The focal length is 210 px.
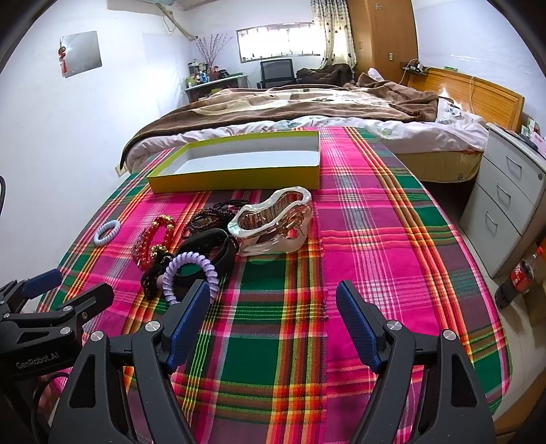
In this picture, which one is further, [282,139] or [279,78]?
[279,78]

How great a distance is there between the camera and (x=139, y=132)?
0.788 m

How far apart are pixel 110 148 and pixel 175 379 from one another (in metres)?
1.762

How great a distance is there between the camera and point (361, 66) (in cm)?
178.5

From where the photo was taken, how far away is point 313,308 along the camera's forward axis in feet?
0.483

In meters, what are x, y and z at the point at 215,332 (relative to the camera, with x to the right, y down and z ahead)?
(-0.042, 0.078, 0.142)

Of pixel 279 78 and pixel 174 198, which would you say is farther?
pixel 279 78

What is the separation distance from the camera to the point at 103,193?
117.6 centimetres

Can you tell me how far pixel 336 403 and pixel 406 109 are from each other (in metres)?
1.293

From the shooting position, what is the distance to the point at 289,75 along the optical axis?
219.8 cm

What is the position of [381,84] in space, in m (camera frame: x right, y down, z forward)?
(1.001, -1.320, 1.377)

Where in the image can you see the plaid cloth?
[375,239]

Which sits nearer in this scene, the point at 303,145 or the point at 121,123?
the point at 303,145

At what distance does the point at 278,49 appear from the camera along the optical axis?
2076 mm

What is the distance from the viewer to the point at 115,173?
1284mm

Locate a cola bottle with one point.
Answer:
[519,273]

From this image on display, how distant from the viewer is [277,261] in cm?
18.8

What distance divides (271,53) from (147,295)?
3138mm

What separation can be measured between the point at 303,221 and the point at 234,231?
0.064 meters
